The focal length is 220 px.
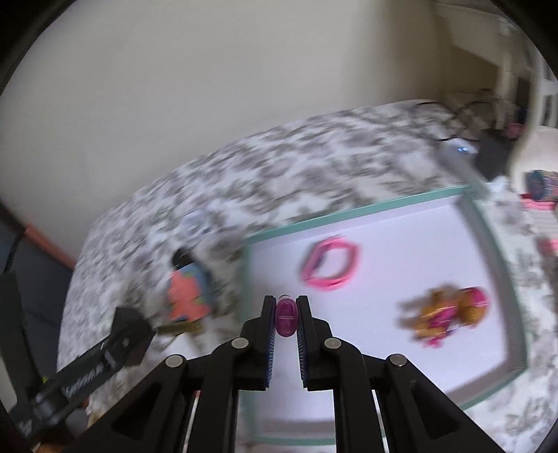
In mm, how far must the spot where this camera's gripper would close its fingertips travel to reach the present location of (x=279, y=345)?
109

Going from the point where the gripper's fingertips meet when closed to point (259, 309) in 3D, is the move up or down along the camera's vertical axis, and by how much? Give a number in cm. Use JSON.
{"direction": "down", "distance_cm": 3.7}

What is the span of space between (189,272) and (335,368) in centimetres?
23.9

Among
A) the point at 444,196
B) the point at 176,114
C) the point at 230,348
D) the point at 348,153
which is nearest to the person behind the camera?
the point at 230,348

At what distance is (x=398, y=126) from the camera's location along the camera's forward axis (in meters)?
0.319

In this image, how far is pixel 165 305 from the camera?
0.295 metres

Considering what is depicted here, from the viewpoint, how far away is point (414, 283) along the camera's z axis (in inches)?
7.61

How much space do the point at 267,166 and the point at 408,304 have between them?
1.033 feet

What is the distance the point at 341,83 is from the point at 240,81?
228 millimetres

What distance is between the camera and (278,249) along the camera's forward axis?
0.271 m

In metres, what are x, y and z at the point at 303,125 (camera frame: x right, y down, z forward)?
(0.044, -0.258, 0.407)

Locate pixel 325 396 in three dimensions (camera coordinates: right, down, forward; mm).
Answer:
(42, 147, 169)

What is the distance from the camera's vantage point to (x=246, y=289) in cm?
23.8

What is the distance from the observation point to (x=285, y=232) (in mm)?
257

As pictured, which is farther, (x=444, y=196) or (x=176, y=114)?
(x=176, y=114)

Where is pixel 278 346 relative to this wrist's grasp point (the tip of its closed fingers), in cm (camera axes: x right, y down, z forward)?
(-0.6, 7.1, 8.2)

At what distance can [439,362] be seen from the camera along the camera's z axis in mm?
144

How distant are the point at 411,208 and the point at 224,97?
0.446 metres

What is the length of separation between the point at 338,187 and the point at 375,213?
0.256 feet

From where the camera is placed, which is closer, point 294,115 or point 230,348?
point 230,348

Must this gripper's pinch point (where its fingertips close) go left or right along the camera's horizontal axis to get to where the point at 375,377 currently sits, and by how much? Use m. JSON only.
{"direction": "right", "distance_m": 0.031}

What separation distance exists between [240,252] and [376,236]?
179 millimetres

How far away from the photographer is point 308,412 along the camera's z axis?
0.166 metres

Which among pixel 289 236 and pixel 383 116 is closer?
pixel 289 236

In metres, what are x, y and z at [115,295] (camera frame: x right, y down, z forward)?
(-0.368, 0.110, 0.357)

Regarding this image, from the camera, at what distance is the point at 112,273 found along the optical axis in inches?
15.92

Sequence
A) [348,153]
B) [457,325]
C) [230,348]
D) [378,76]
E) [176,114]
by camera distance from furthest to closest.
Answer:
[176,114], [378,76], [348,153], [457,325], [230,348]
